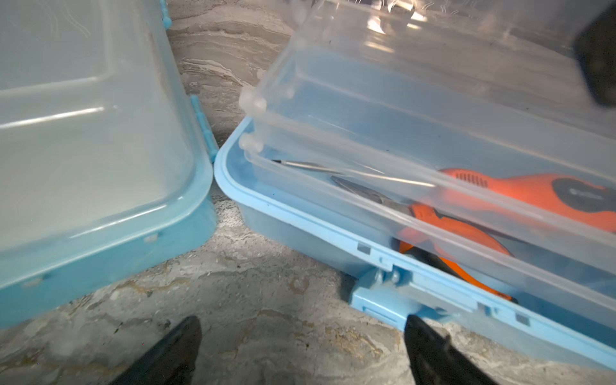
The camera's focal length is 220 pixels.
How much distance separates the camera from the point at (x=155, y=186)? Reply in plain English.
Somewhere near 0.099 m.

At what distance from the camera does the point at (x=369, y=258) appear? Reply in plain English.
Approximately 0.110 m.

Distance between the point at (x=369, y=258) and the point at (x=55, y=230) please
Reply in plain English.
Just about 0.136 m.

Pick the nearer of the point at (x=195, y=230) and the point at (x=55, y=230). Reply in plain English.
The point at (x=55, y=230), I think.

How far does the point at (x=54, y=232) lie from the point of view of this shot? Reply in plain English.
It's about 0.086 m away.

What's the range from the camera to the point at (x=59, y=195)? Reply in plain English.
Looks like 0.090 m.

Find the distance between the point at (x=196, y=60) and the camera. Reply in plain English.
Roughly 0.262 m from the viewpoint.

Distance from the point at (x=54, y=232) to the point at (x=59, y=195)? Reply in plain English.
I get 0.015 m.

